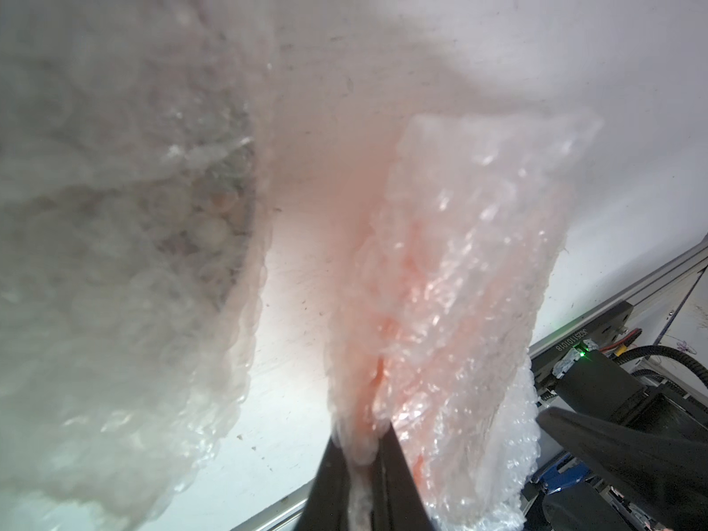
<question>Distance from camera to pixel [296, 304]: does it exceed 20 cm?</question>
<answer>no</answer>
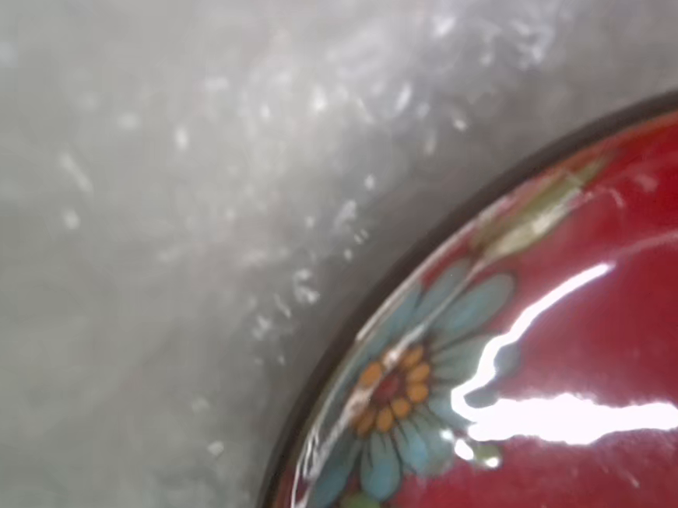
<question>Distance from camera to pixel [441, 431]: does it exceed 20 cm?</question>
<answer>no</answer>
